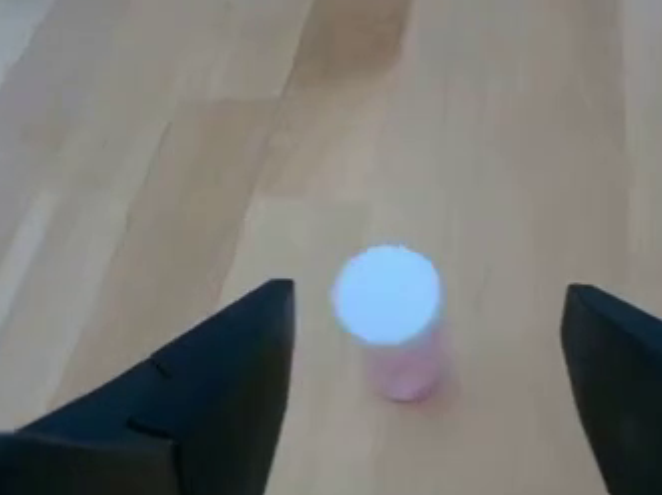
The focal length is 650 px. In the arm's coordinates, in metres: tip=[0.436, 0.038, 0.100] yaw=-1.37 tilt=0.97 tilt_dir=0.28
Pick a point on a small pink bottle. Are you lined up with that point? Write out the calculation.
Small pink bottle: pixel (388, 293)
Where the gripper would land if lowered vertically: (447, 468)
Gap right in the picture ≈ -0.011 m
Gap up in the picture ≈ 0.027 m
Picture right, in the arm's axes = (cos(yaw), sin(yaw)) = (cos(-1.37), sin(-1.37)) = (0.199, -0.980)
Picture up, in the arm's axes = (-sin(yaw), cos(yaw)) = (0.980, 0.199)
Move = gap right × picture right + gap up × picture up = -0.011 × (0.199, -0.980) + 0.027 × (0.980, 0.199) = (0.024, 0.016) m
Goal = tip + move = (0.436, 0.038) + (0.024, 0.016) = (0.460, 0.054) m
Distance to move = √(0.024² + 0.016²) = 0.029 m
Lined up (within 0.02 m)? 0.029 ≥ 0.02, so no
